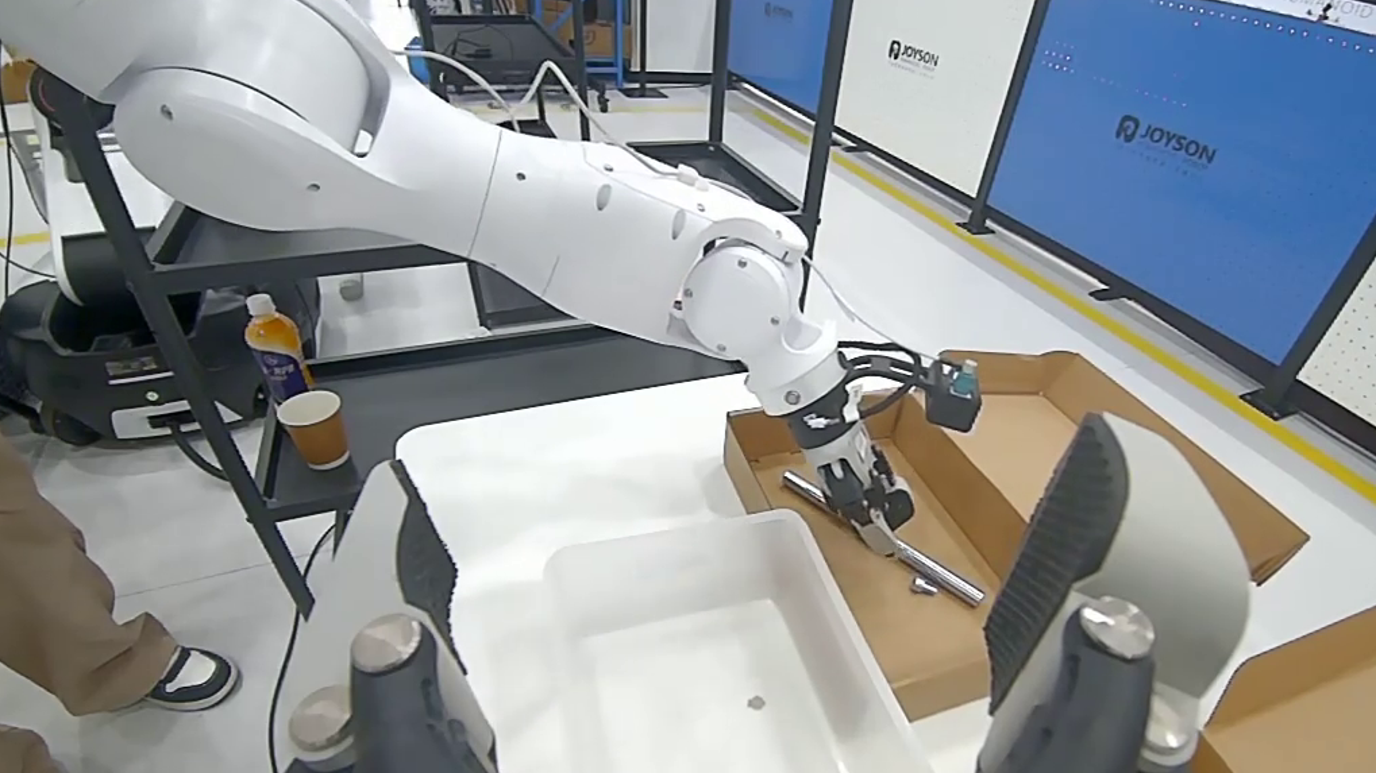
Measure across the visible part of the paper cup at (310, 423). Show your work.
Actual size ≈ 9.7 cm
Endpoints: (306, 391), (318, 469)
Size in the image = √((318 − 306)² + (469 − 391)²) = 79 px
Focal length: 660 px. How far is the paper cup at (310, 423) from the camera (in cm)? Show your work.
Depth = focal length × actual size / size in the image = 660 × 9.7 / 79 = 81.0 cm
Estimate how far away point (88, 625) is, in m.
0.756
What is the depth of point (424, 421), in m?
0.864
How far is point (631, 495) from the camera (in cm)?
61.8
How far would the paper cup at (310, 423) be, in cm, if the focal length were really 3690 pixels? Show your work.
Depth = focal length × actual size / size in the image = 3690 × 9.7 / 79 = 453.1 cm
